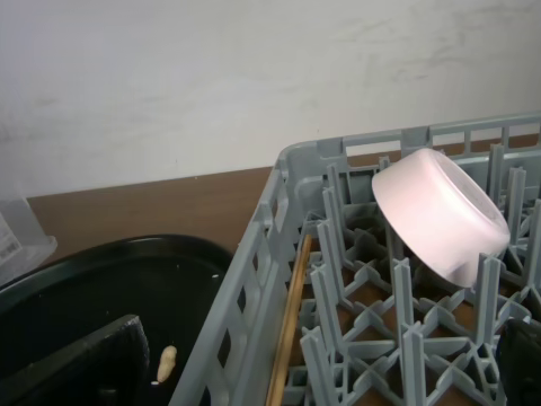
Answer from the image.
Question: Is the wooden chopstick seen at (x=278, y=376) right of the gripper or left of it?
Answer: left

Question: If the gripper were to line up with the white bowl seen at (x=446, y=220), would it shift left or right?
Answer: right

Question: How much further along its pointing direction must the tool tip go to reach the level of the wooden chopstick seen at (x=278, y=376)?
Answer: roughly 10.5 cm

Question: What's the gripper-frame vertical offset between the gripper's line and the wooden chopstick seen at (x=278, y=376)?
Answer: down 14.0 cm

Question: Along the approach axis, how far is the white bowl seen at (x=446, y=220) ahead of the jaws?
Answer: roughly 15.5 cm

